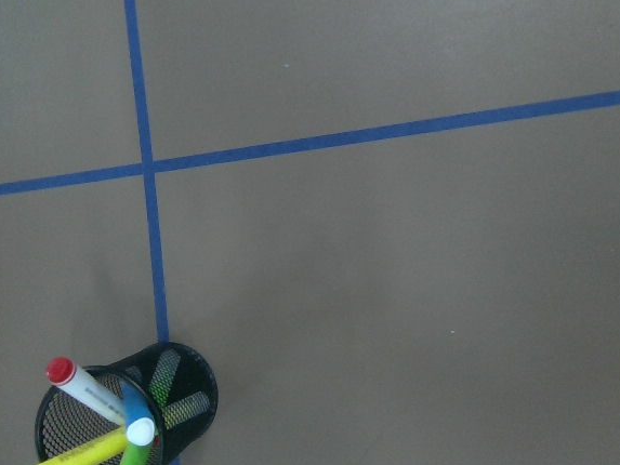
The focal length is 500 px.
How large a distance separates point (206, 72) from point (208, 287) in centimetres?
17.1

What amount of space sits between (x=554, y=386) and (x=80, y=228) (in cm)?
38.3

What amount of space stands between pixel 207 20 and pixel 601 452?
39.8 centimetres

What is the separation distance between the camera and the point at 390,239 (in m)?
0.317

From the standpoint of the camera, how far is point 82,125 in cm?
45.3

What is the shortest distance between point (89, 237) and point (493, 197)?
33.1 cm

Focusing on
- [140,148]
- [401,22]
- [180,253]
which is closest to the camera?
[401,22]

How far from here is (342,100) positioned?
34.3 cm

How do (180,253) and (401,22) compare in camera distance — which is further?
(180,253)

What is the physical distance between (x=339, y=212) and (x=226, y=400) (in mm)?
154

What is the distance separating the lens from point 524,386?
0.275m

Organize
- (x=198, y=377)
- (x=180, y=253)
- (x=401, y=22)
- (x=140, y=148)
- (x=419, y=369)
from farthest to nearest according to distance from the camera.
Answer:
1. (x=140, y=148)
2. (x=180, y=253)
3. (x=198, y=377)
4. (x=401, y=22)
5. (x=419, y=369)

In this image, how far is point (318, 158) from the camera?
0.346m

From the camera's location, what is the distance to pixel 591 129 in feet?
0.905

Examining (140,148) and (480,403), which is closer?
(480,403)

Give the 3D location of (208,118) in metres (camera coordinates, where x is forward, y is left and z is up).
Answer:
(0.392, 0.080, 0.090)

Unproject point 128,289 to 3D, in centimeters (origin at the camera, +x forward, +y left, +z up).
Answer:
(40.5, 14.8, -4.6)

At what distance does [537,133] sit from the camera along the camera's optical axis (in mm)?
287

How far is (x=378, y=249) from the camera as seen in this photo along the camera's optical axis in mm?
319

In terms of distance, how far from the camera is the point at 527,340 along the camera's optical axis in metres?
0.277

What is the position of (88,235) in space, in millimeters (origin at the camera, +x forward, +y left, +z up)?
(432, 193, -2)

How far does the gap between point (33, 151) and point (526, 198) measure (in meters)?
0.440

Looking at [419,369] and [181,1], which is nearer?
[419,369]
